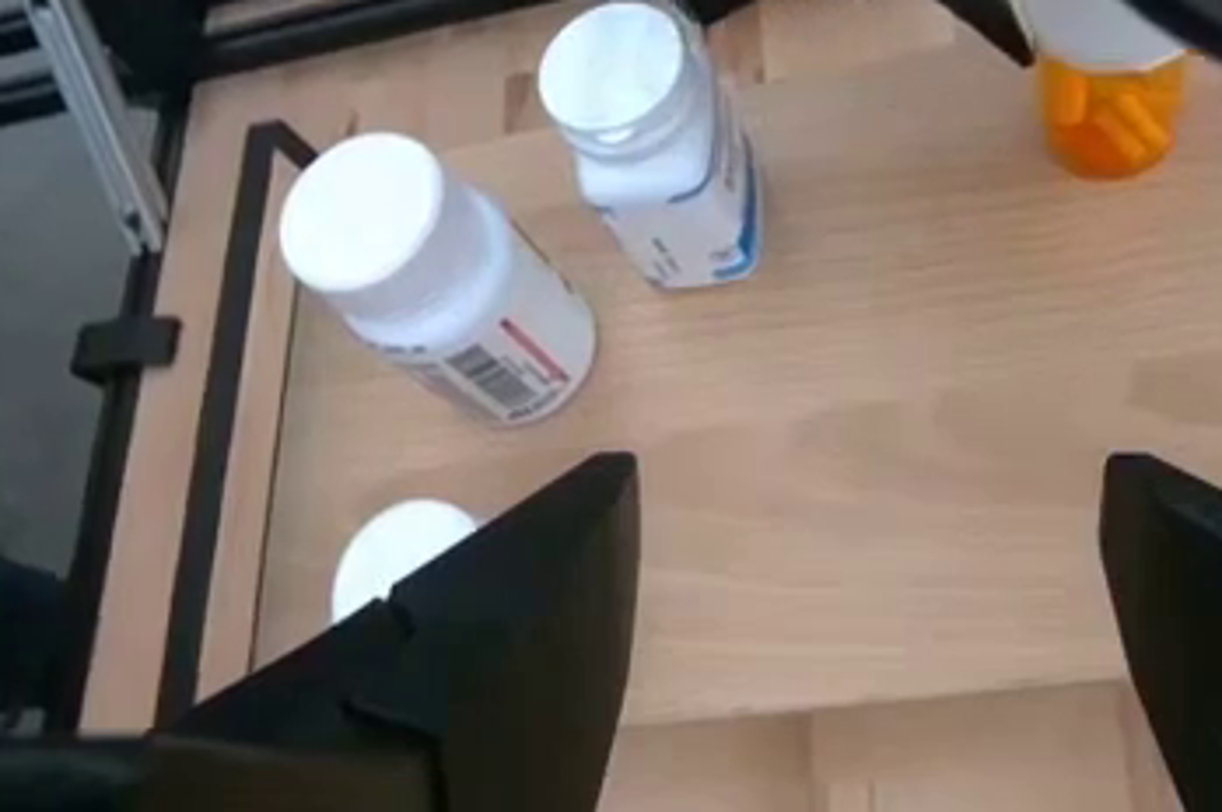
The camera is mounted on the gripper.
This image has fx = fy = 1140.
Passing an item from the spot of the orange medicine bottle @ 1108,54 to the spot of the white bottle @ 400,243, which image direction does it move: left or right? Left
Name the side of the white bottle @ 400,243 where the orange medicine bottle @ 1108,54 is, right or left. Right
